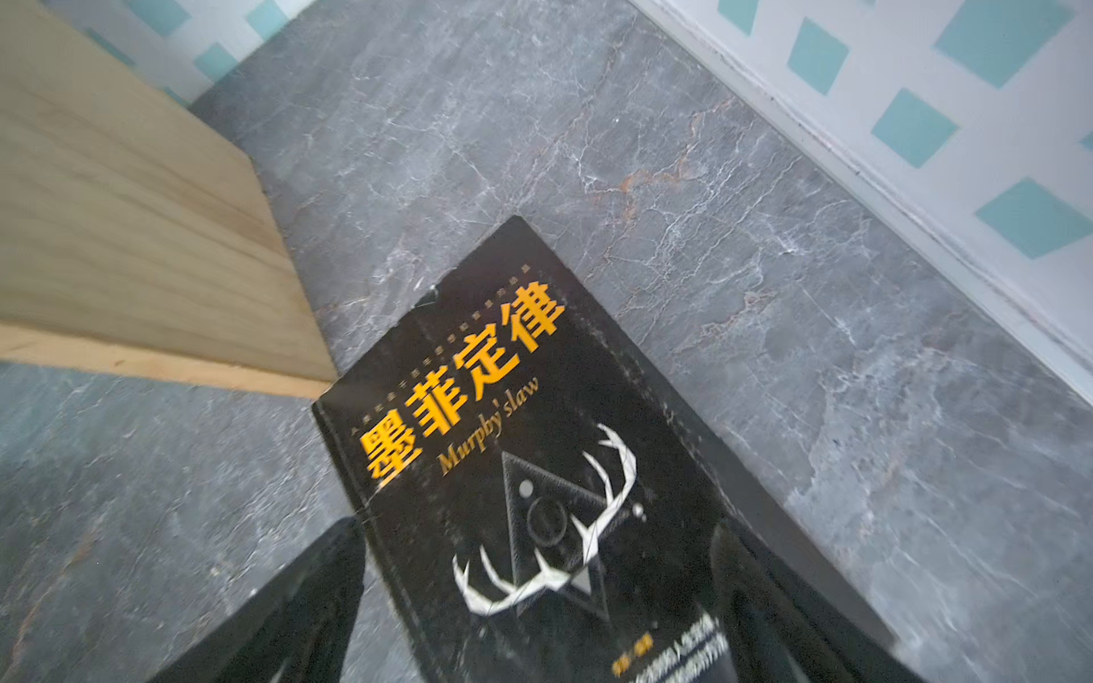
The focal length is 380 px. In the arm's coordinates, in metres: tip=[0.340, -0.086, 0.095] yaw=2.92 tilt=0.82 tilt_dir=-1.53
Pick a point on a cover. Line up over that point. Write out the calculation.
Cover: at (533, 472)
Going straight down, the gripper lands at: (576, 512)
Gap right in the image ≈ -0.019 m
Gap up in the image ≈ 0.014 m
Image right, in the arm's axes = (cos(yaw), sin(yaw)) = (cos(2.92), sin(2.92)) = (-0.976, 0.220)
Image up, in the arm's axes = (-sin(yaw), cos(yaw)) = (-0.220, -0.976)
Move = gap right × image right + gap up × image up = -0.019 × (-0.976, 0.220) + 0.014 × (-0.220, -0.976) = (0.015, -0.018) m
New position = tip + move = (0.340, -0.086) + (0.015, -0.018) = (0.355, -0.104) m
Distance to move = √(0.015² + (-0.018)²) = 0.023 m
Lined up before the move (within 0.02 m)? 0.023 ≥ 0.02, so no
